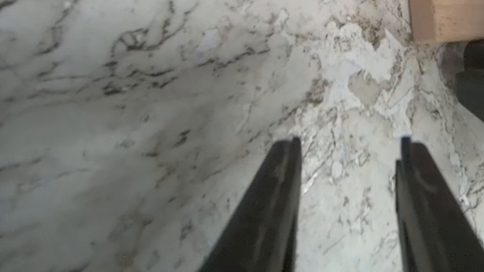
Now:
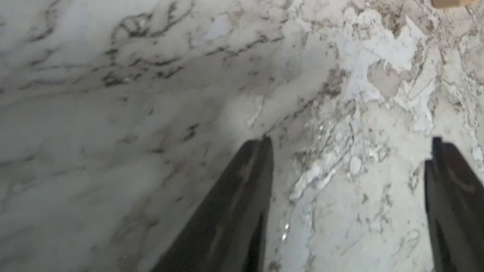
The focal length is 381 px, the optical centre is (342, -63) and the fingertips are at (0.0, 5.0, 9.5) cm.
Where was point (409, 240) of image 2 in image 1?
[388, 241]
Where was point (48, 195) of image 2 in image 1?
[52, 194]
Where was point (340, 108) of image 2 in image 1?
[322, 115]
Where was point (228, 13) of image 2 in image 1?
[218, 28]
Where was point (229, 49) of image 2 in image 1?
[218, 61]
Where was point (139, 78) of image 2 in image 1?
[136, 88]
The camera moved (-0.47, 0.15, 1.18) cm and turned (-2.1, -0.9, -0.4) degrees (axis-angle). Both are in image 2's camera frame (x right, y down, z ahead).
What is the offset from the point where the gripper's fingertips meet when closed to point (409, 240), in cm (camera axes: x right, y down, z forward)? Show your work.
In image 1: (388, 241)
Lens distortion: small
Corrected for the turn = (388, 241) rotated by (2.1, 0.9, 0.4) degrees = (391, 220)
Shift in y = 220 - 240 = -20 px
Pixels from centre = 220 - (-63) = 283 px
Depth = (focal length · move down - pixels from centre · move ahead) / shift = (381 · 0.15 - 283 · 1.18) / (-20) = (57.15 - 333.94) / (-20) = -276.79 / (-20) = 13.8 cm
Right of the camera ≈ 2.4 cm
Down from the camera ≈ 10.3 cm
From the fingertips = (right, down, depth) - fingertips = (2.4, 10.3, 13.8) - (0.0, 5.0, 9.5) = (2.4, 5.3, 4.3) cm
Is that point where the fingertips would close? no
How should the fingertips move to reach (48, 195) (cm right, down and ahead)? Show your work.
In image 1: (52, 194)
Lens distortion: small
Corrected for the turn = (52, 194) rotated by (2.1, 0.9, 0.4) degrees = (66, 169)
Shift in y = 169 - 195 = -26 px
Pixels from centre = 169 - (-63) = 232 px
Depth = (focal length · move down - pixels from centre · move ahead) / shift = (381 · 0.15 - 232 · 1.18) / (-26) = (57.15 - 273.76) / (-26) = -216.61 / (-26) = 8.3 cm
Right of the camera ≈ -6.5 cm
Down from the camera ≈ 5.3 cm
From the fingertips = (right, down, depth) - fingertips = (-6.5, 5.3, 8.3) - (0.0, 5.0, 9.5) = (-6.5, 0.3, -1.2) cm
Is that point where the fingertips would close? no
